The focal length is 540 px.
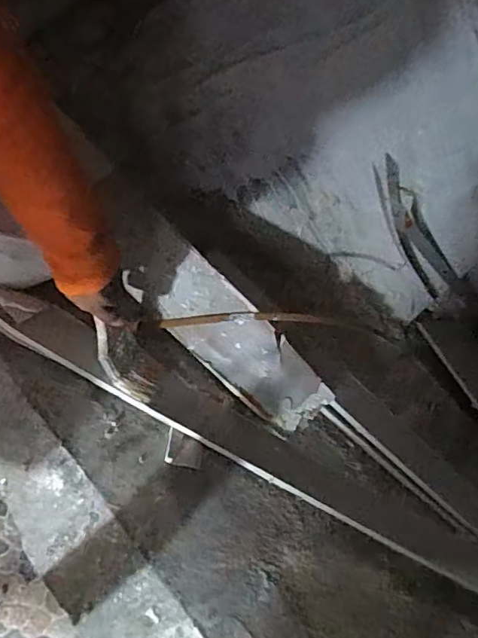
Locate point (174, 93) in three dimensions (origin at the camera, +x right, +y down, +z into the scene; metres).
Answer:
(-0.088, -0.306, 0.735)

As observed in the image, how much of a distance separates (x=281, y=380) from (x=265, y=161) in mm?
354

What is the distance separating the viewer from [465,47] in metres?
0.975

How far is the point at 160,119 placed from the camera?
0.752m

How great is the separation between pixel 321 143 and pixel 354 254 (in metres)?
0.225

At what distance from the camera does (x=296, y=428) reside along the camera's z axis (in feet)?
2.481

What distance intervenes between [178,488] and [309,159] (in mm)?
568

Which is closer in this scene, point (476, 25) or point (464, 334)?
point (476, 25)

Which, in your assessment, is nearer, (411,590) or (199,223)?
(411,590)

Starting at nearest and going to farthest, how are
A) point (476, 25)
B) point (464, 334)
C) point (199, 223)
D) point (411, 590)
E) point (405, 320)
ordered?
point (411, 590), point (199, 223), point (476, 25), point (405, 320), point (464, 334)

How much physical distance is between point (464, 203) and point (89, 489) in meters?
0.914

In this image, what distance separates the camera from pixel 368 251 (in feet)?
3.398

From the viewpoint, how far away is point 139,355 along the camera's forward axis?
0.666 metres

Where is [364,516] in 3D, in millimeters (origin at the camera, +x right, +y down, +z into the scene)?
(162, 255, 696)

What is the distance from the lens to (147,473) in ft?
1.981

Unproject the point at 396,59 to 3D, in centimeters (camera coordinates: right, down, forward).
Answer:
(26.4, -43.5, 92.7)

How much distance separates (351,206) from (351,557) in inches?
23.10

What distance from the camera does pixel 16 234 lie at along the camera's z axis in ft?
1.797

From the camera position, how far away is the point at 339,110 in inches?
35.36

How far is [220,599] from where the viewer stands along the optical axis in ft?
1.838

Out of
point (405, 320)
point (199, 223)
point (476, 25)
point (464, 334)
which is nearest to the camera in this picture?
point (199, 223)

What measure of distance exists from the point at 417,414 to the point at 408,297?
0.273 meters

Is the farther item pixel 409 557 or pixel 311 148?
pixel 311 148
